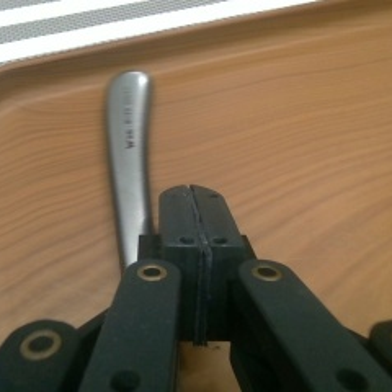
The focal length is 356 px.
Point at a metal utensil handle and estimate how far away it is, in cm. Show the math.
Pixel: (130, 139)
Opposite edges: (112, 169), (146, 169)
Apparent size = 146 - 112 = 34 px
Real size ≈ 1.2 cm
Distance from the camera = focal length * real size / apparent size = 356 * 1.2 / 34 = 12.6 cm
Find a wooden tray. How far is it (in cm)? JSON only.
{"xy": [335, 164], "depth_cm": 12.9}
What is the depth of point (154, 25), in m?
0.16
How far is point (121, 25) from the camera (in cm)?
16.3
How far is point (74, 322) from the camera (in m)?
0.10
